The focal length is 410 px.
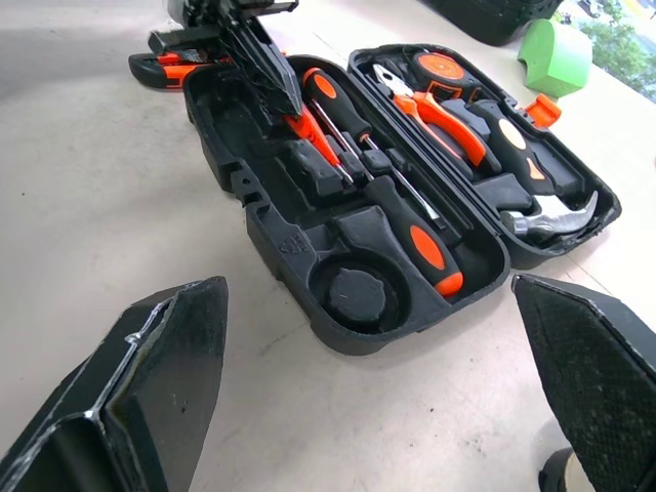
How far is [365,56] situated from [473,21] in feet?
0.644

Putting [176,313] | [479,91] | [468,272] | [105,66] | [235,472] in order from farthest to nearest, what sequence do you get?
[479,91], [105,66], [468,272], [235,472], [176,313]

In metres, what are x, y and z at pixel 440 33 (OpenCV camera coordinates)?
(0.135, -0.248, 0.464)

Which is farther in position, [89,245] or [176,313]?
[89,245]

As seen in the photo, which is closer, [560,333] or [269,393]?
[560,333]

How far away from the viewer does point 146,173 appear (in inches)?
10.35

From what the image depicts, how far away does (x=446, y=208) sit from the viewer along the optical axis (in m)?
0.274

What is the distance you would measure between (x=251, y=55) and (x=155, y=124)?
0.085m

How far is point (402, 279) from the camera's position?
231mm

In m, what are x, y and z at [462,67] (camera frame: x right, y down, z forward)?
(0.134, -0.174, 0.386)

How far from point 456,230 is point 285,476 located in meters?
0.179

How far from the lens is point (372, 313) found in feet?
0.726

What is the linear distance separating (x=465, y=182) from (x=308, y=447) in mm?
201

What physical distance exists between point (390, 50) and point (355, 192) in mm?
186

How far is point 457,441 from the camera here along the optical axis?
0.203m

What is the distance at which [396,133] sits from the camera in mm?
306

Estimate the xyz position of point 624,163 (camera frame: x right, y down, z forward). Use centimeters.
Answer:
(28.6, -8.0, 37.8)

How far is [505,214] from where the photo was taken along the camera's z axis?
0.913 ft

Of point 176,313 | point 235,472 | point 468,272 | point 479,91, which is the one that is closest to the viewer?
point 176,313

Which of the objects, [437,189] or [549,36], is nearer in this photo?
[437,189]

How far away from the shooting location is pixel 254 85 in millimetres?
299

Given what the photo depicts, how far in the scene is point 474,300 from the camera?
227 mm

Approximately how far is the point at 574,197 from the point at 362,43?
9.91 inches
